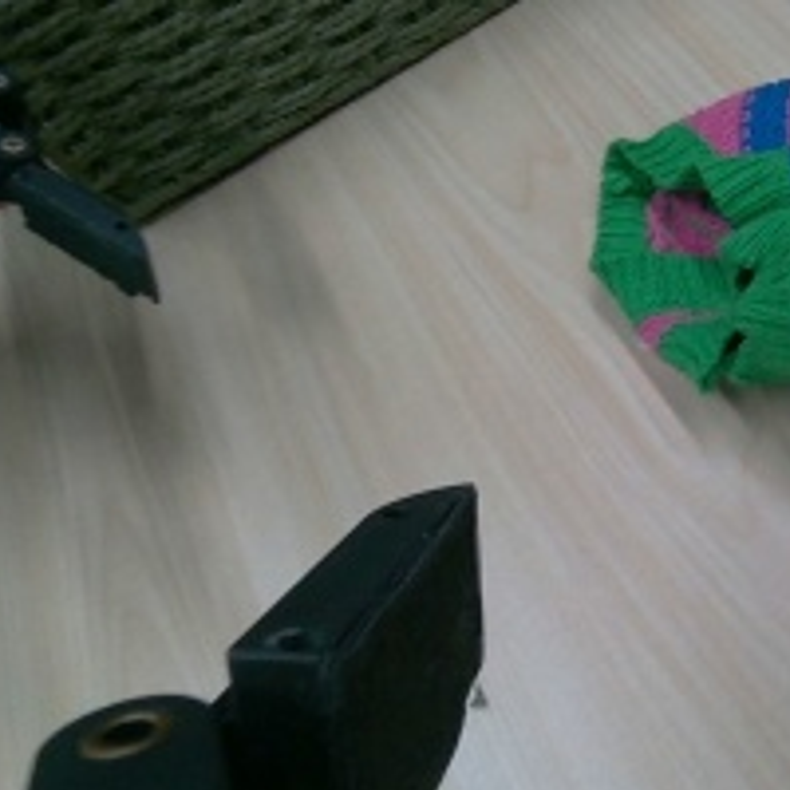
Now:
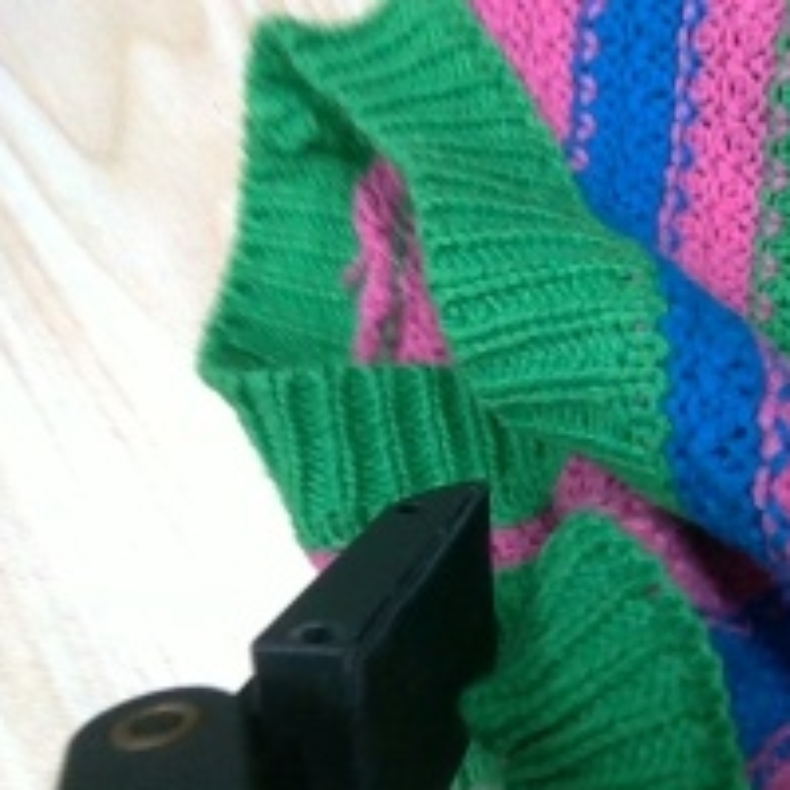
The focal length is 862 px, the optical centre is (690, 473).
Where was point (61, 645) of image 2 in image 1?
[513, 406]
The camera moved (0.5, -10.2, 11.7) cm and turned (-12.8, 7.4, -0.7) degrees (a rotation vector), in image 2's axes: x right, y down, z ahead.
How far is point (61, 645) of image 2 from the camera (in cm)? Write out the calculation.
Same point in image 1: (513, 406)
Lens distortion: small
Corrected for the turn = (513, 406) rotated by (12.8, -7.4, 0.7) degrees = (384, 196)
Shift in y = 196 - 645 = -449 px
Pixels from centre = 196 - 473 = -277 px
Depth = (focal length * move down - pixels from centre * move ahead) / shift = (862 * (-10.2) - (-277) * 11.7) / (-449) = (-8792.4 - (-3240.9)) / (-449) = -5551.5 / (-449) = 12.4 cm
